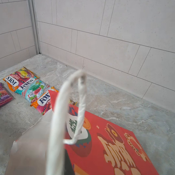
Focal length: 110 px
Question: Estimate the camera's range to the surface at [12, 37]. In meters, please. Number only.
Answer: 0.619

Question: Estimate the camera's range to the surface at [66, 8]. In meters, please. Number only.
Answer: 0.568

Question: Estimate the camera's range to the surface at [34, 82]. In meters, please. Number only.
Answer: 0.492

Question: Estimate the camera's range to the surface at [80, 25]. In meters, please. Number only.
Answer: 0.578

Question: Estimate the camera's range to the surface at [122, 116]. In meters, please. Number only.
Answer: 0.476

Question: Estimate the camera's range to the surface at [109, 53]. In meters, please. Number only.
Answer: 0.573

